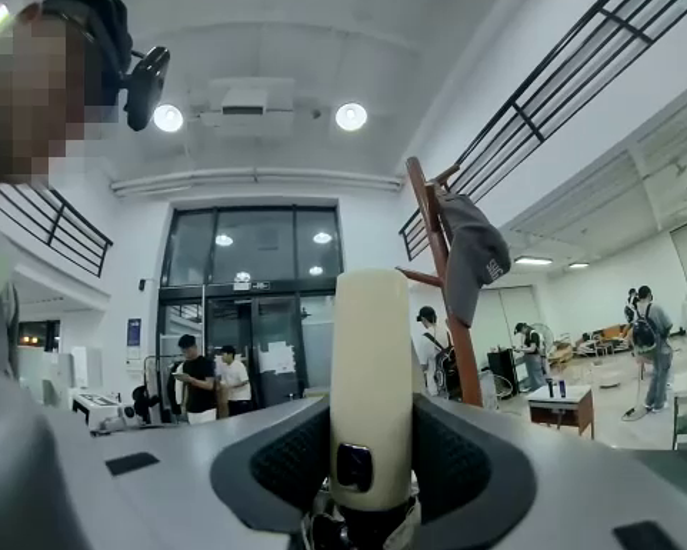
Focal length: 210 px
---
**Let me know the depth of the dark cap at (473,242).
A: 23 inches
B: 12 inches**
B

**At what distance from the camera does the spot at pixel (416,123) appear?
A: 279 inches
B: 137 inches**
B

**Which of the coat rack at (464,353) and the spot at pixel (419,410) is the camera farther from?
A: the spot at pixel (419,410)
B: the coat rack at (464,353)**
B

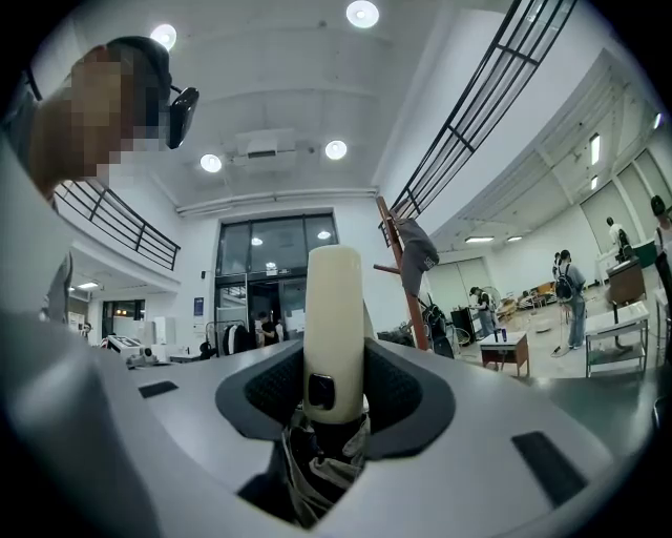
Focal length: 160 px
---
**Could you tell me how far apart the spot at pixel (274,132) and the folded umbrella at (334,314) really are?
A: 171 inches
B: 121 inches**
A

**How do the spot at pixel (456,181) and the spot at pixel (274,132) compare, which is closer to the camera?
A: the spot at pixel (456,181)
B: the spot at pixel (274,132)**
A

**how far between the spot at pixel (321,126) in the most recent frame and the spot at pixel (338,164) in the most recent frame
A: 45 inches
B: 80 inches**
A

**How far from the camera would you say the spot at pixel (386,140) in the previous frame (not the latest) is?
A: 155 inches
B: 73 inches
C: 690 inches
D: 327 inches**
A

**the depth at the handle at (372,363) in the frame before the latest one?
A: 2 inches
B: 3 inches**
B

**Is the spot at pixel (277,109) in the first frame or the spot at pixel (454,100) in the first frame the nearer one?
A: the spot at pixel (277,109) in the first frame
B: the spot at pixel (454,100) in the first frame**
B

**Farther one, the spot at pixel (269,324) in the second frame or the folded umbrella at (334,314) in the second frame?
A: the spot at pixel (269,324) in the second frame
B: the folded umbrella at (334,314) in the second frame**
A

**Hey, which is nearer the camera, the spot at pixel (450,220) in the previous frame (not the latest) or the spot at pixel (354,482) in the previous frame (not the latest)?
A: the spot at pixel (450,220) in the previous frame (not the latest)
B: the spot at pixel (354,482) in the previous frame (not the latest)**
B

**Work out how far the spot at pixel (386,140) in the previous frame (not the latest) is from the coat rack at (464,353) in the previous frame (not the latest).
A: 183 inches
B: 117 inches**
A

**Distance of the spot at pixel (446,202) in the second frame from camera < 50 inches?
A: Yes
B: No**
B

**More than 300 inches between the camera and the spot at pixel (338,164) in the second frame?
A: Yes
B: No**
B

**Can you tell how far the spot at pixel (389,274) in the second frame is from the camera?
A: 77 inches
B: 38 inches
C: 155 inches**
C

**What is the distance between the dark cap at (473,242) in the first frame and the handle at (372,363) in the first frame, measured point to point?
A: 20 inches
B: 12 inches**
B

